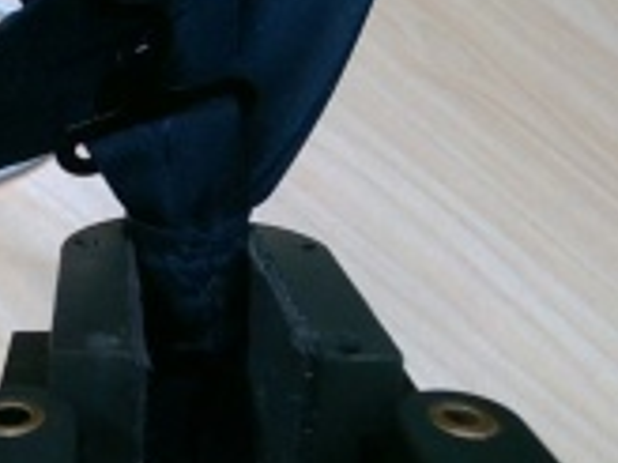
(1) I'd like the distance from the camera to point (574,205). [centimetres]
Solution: 32.9 cm
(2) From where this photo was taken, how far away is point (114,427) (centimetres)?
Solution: 7.3 cm
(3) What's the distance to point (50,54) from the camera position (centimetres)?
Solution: 8.4 cm
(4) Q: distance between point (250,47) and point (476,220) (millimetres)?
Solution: 232 mm
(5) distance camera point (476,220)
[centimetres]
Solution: 31.4 cm
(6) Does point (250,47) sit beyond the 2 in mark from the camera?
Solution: yes
